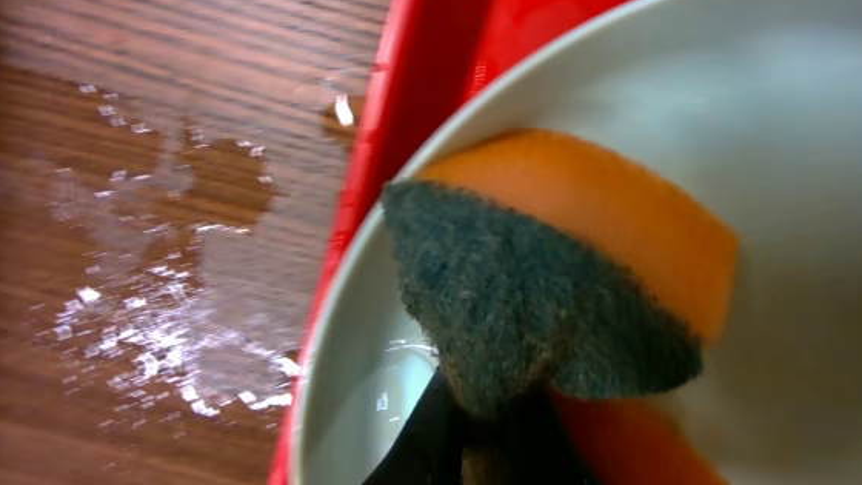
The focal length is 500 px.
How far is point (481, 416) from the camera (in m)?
0.07
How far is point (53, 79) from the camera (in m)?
0.11
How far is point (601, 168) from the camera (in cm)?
9.3
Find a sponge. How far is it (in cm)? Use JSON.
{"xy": [565, 277], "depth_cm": 8.2}
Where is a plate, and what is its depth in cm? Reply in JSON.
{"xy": [858, 239], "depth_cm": 9.6}
